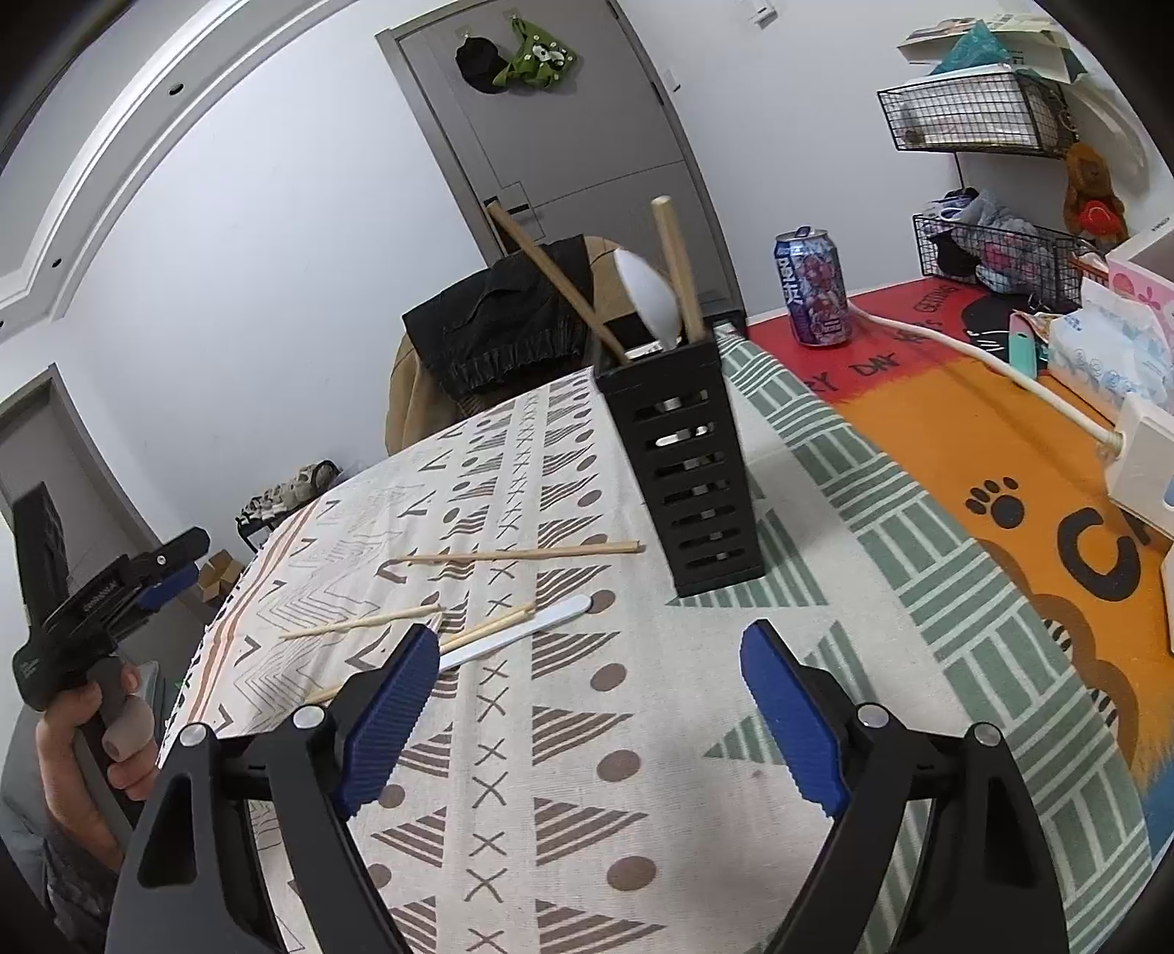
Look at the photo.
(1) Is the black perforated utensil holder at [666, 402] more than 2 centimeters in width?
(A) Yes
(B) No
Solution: A
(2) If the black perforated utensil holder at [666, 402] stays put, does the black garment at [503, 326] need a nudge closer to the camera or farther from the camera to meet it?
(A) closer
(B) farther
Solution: A
